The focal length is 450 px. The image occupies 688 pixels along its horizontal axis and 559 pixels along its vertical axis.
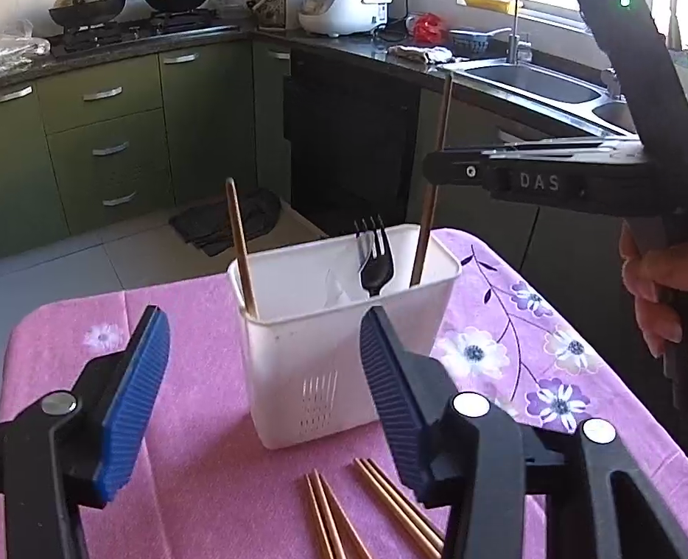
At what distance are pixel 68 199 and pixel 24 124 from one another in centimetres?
35.5

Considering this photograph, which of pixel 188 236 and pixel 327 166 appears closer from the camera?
pixel 327 166

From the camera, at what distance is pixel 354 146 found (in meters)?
1.34

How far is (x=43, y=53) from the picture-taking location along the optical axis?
122.1cm

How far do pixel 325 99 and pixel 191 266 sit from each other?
2.616 ft

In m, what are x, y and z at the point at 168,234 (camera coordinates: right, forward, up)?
(-0.736, 1.799, 0.179)

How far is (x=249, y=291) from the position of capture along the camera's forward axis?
0.26 metres

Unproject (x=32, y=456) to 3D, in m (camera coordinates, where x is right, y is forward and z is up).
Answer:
(-0.052, 0.062, -0.034)

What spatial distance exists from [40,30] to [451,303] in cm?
196.9

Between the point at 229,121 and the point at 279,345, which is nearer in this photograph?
the point at 279,345

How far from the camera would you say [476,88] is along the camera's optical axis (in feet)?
3.13

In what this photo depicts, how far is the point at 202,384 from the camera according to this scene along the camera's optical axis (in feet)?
1.28

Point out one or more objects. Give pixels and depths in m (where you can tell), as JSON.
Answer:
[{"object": "pink tablecloth", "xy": [194, 497], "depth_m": 0.303}, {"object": "black fork", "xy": [370, 258], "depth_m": 0.313}, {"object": "sink", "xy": [532, 84]}, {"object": "white utensil holder", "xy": [327, 349], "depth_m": 0.276}, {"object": "wooden chopstick", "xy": [241, 247]}]

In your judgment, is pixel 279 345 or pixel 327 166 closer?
pixel 279 345

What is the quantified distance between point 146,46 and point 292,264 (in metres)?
1.47

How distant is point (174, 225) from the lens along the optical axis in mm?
1836

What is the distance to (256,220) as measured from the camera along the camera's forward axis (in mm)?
1872

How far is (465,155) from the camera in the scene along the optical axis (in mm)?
229
